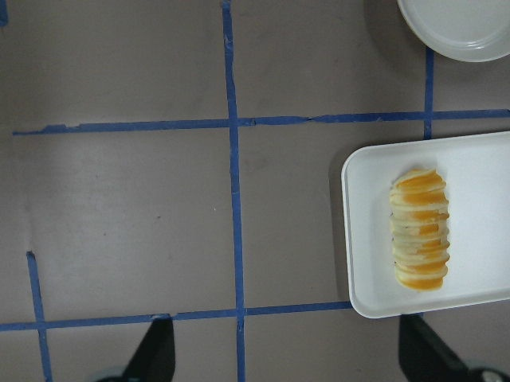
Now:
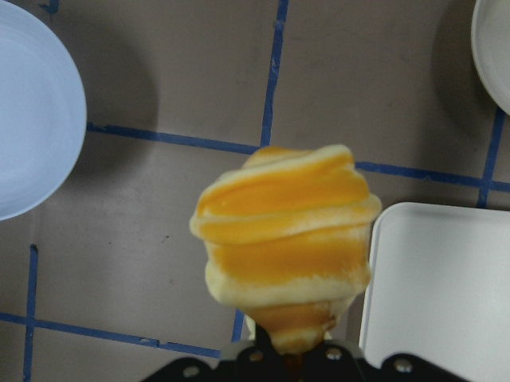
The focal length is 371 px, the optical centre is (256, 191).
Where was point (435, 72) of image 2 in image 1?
[369, 25]
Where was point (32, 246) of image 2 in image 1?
[28, 253]
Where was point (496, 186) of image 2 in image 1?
[437, 116]
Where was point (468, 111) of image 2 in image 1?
[403, 55]
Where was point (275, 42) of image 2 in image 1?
[224, 20]
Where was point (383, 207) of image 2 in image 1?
[347, 154]
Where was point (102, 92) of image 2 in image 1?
[68, 93]
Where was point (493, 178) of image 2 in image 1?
[433, 109]
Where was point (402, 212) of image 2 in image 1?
[364, 155]
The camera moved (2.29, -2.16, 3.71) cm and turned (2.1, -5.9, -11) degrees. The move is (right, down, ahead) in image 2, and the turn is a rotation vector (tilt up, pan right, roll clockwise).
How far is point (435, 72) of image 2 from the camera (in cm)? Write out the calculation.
Same point in image 1: (369, 25)
Lens distortion: small
Corrected for the turn = (369, 25) rotated by (-2.1, 5.9, 11) degrees = (440, 63)
Parallax in y = 63 - 72 = -9 px, too small to triangulate
Estimated depth ~ 38.1 cm
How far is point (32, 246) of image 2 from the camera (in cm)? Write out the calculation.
Same point in image 1: (28, 253)
Lens distortion: small
Corrected for the turn = (28, 253) rotated by (-2.1, 5.9, 11) degrees = (68, 224)
Parallax in x = 68 - 32 = 36 px
Pixels from centre = 68 - 256 = -188 px
Depth = (focal length * move right - pixels from centre * move ahead) / parallax = (371 * 2.29 - (-188) * 3.71) / 36 = (849.59 - (-697.48)) / 36 = 1547.07 / 36 = 43.0 cm
